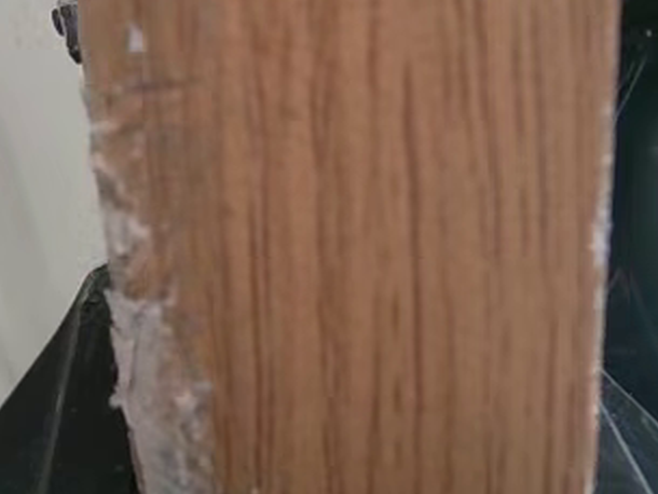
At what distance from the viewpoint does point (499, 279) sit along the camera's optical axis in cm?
5.4

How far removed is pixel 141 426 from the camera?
2.18 inches

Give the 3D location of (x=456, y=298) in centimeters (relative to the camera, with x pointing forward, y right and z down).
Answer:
(5.4, 0.8, 0.3)

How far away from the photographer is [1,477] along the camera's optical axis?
0.204 feet

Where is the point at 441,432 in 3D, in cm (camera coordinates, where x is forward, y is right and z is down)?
(5.6, 0.7, 1.2)

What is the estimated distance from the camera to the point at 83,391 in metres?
0.07

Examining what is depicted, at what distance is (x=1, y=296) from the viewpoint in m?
0.29

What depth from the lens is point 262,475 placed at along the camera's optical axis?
5.5 cm

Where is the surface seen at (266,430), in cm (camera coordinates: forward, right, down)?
(5.4, -0.4, 1.2)

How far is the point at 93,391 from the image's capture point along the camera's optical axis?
0.07 m

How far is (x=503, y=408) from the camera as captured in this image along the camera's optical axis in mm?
56

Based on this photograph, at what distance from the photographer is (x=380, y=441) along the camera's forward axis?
5.5 centimetres
